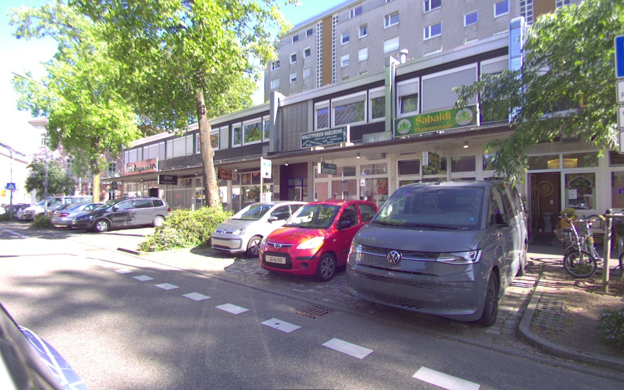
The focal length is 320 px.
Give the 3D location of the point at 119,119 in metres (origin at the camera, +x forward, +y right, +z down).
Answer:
(19.37, -11.23, -4.35)

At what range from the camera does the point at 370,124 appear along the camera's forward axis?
599 inches

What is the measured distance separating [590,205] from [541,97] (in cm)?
835

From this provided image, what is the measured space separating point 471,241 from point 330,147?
13177mm

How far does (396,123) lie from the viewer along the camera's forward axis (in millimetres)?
12212

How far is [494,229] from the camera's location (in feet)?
13.5

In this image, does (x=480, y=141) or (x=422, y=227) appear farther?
(x=480, y=141)

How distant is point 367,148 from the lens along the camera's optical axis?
42.2 feet

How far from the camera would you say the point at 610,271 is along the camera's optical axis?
628cm

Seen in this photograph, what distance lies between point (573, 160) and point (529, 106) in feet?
22.7

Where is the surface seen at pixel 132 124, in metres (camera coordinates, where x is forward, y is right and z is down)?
(20.12, -10.87, -4.18)

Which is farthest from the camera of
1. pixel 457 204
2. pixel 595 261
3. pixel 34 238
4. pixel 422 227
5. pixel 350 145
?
pixel 34 238

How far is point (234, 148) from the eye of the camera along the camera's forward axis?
2193 cm

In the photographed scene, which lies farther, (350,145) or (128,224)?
(128,224)

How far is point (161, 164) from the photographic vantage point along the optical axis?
2862 centimetres

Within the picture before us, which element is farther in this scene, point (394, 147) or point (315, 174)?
point (315, 174)

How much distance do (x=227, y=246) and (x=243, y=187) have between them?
12.9 metres

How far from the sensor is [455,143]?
1205cm

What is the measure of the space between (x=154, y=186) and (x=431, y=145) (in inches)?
991

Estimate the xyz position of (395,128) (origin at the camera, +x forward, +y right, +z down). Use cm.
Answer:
(1410, 383, -275)

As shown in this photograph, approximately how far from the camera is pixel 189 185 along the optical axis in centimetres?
2548

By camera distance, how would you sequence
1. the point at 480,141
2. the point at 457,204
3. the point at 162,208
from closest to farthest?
the point at 457,204 < the point at 480,141 < the point at 162,208

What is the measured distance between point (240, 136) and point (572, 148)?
1827cm
